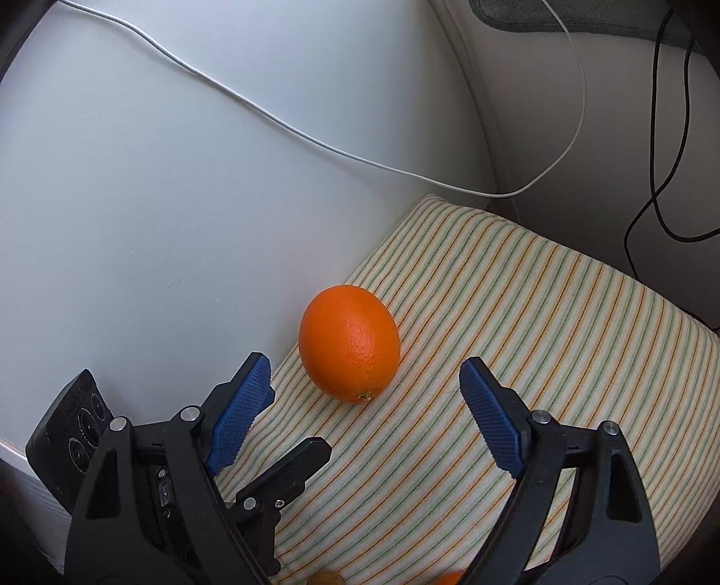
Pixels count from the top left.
Comparing point column 246, row 82 with point column 159, row 120, the object at greater depth is point column 246, row 82.
Between point column 224, row 355 and point column 526, row 392, the lens is nearest to point column 526, row 392.
Looking at point column 240, row 141 and point column 510, row 389, the one further back is point column 240, row 141.
Point column 265, row 461 has a depth from the camera of 18.0 centimeters.
